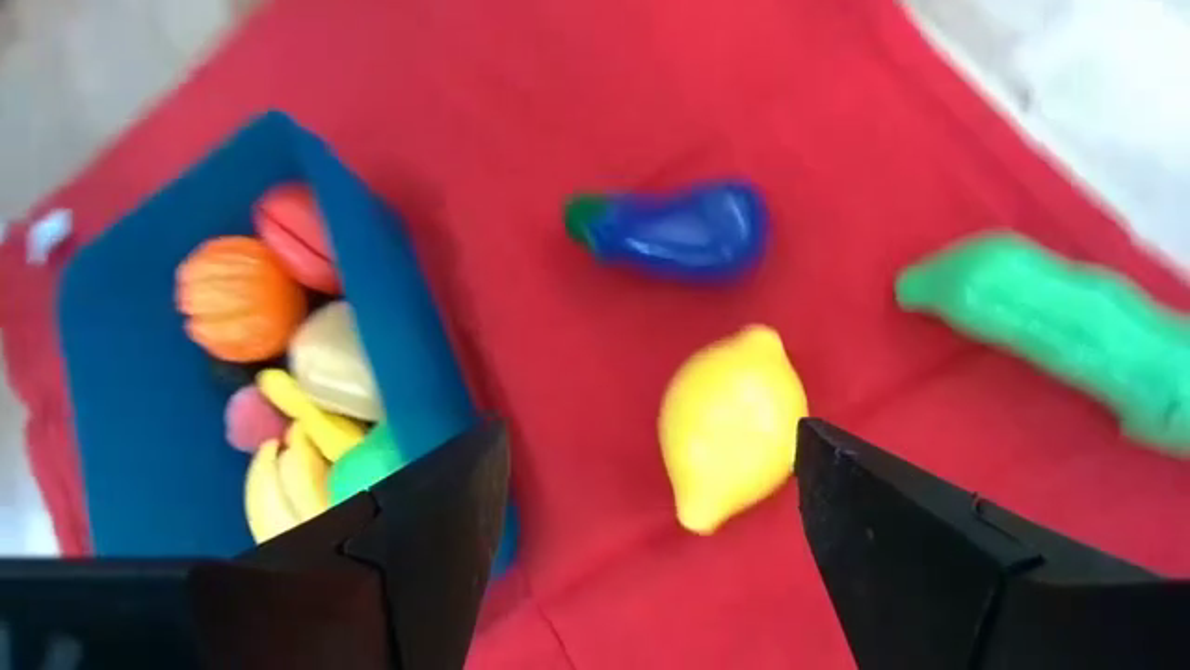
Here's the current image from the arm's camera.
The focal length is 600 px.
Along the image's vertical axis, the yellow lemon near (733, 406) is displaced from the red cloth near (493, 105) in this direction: down.
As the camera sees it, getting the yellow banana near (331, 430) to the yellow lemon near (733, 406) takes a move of 5.5 in to the right, 0.6 in up and 2.6 in back.
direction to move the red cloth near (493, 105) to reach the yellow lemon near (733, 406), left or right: right
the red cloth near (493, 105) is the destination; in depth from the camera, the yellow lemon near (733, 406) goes farther
